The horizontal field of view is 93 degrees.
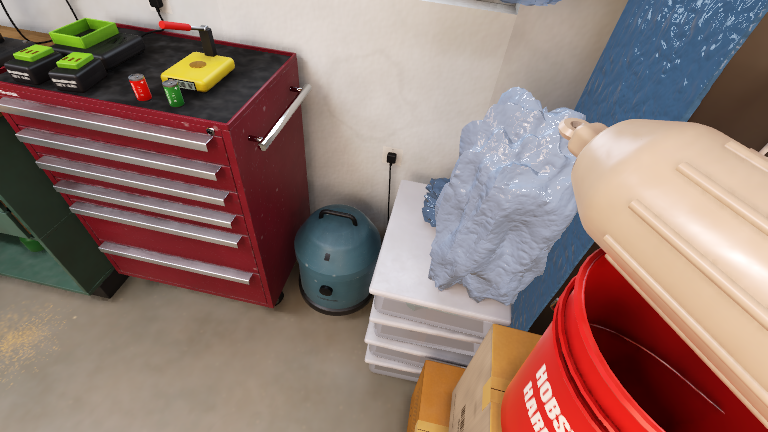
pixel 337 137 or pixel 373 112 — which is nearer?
pixel 373 112

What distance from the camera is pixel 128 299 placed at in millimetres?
1594

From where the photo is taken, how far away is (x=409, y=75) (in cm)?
120.4

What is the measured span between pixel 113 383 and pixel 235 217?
2.791 ft

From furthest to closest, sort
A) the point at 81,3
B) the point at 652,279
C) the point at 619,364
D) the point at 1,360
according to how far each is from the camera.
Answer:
the point at 1,360
the point at 81,3
the point at 619,364
the point at 652,279

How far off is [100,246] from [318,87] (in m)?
0.99

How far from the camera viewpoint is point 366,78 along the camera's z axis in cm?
124.0

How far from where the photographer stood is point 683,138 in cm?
37.4

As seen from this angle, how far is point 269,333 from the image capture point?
1.54 meters

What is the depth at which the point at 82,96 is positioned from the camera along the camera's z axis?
919mm

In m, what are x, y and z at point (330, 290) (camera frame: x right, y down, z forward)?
(-0.207, 0.288, 1.424)

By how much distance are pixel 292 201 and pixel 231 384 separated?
0.73 metres

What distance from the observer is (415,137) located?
1.36 metres

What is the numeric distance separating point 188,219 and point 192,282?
1.333 ft

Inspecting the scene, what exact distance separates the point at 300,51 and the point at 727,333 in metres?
1.25

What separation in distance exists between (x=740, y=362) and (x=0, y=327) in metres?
2.19

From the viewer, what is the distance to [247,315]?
5.208 ft

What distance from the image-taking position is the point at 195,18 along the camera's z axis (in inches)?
47.72

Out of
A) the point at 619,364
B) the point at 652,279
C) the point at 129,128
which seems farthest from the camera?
the point at 129,128

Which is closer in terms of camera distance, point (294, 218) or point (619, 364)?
point (619, 364)

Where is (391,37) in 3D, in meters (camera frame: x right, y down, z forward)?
(0.023, -0.549, 1.132)

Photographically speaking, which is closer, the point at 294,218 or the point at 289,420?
the point at 289,420

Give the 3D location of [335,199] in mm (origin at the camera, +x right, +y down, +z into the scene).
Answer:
(-219, -75, 1666)
